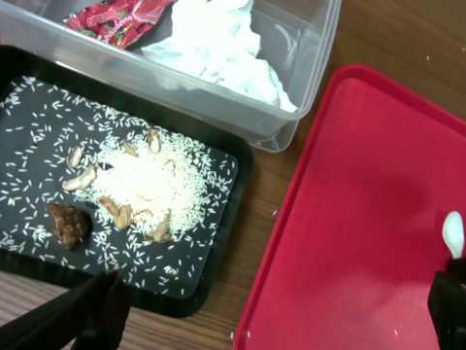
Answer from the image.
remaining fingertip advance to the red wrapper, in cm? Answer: 31.8 centimetres
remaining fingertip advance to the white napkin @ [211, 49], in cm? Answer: 29.7 centimetres
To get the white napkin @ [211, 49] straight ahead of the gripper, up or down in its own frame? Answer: up
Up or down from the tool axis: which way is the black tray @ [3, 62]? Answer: up
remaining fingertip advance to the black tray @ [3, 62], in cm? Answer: 24.9 centimetres
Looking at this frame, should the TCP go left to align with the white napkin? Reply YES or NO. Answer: YES
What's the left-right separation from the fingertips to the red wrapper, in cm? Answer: left: 18.5 centimetres
